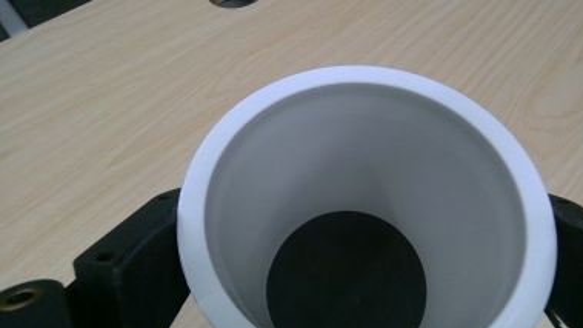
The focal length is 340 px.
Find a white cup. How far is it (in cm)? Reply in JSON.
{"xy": [360, 139], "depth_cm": 10.4}
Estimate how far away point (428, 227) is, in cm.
11.4
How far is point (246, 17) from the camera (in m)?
0.273
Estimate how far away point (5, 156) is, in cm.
20.3
